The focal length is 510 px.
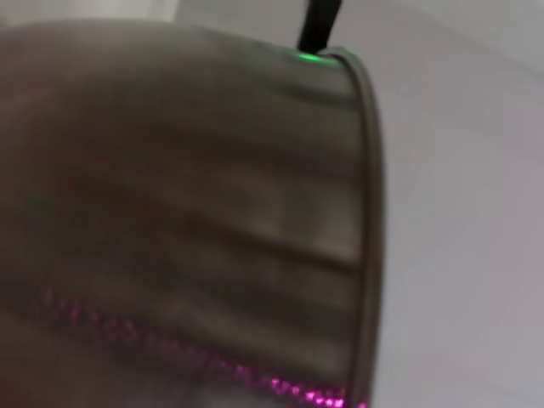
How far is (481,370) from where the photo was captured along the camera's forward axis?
380 millimetres

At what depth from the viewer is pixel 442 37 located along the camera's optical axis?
0.37m

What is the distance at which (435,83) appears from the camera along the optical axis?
370mm

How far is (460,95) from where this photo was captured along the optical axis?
0.37m

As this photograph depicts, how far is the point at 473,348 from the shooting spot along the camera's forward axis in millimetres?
379

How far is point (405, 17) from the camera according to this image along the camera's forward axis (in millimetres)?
363

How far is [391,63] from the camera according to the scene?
36.2 cm

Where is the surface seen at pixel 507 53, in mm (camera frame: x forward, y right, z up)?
(378, 167, 111)

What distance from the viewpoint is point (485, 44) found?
37.5cm

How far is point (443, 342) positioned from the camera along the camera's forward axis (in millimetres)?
373

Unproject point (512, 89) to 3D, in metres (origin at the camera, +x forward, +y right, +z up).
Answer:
(0.380, 0.172, 0.085)
